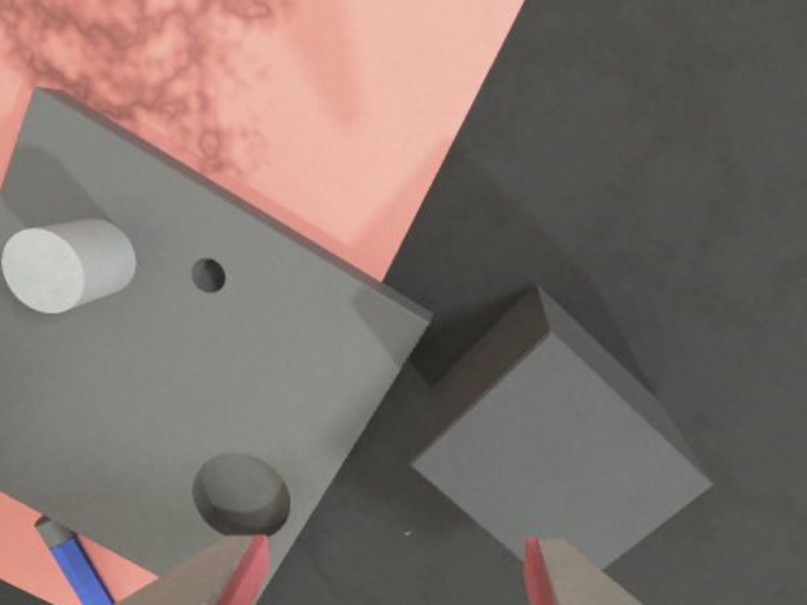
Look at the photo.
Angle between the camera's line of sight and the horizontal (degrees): 73°
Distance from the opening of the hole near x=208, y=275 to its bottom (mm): 11 mm
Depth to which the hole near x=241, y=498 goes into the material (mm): 9 mm
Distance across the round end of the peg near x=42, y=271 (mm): 25 mm
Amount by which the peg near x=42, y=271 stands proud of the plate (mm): 26 mm
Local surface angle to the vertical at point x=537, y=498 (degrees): 90°
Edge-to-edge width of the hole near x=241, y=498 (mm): 38 mm
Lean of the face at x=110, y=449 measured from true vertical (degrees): 90°
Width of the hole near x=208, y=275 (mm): 12 mm
